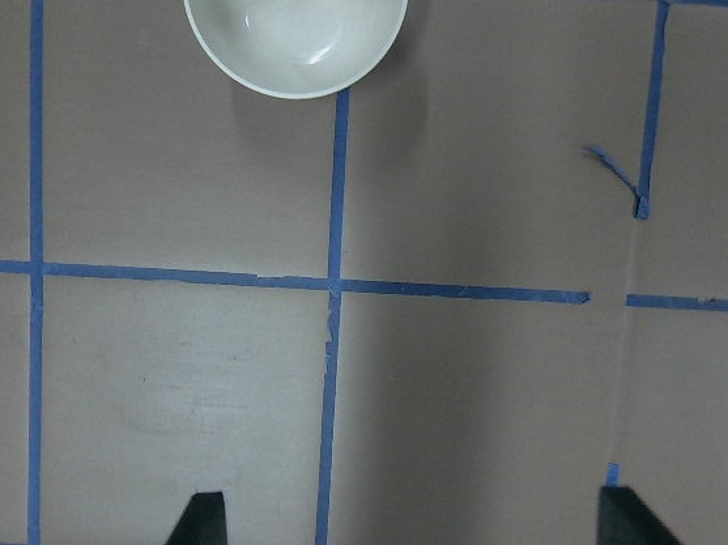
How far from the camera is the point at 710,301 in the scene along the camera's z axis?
1.625ft

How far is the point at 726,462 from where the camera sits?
0.508 metres

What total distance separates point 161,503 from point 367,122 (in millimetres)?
359

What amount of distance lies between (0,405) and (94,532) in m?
0.132

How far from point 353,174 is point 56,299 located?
261mm

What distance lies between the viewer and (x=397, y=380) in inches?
19.63

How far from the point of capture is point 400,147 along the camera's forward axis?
0.484m

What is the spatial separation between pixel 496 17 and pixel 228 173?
24.3 centimetres

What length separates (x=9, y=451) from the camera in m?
0.499

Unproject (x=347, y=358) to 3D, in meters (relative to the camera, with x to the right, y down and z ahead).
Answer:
(-0.014, 0.071, 0.497)

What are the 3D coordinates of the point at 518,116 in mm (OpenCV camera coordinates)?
(122, -123, 483)

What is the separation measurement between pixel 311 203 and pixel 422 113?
113 mm

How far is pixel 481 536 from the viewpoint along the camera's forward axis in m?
0.510

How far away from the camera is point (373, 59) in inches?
16.67

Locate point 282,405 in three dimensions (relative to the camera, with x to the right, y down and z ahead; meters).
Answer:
(-0.067, 0.110, 0.499)

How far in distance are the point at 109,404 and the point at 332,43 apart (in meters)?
0.342

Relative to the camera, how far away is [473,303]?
49.4cm

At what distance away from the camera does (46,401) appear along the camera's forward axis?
496 millimetres
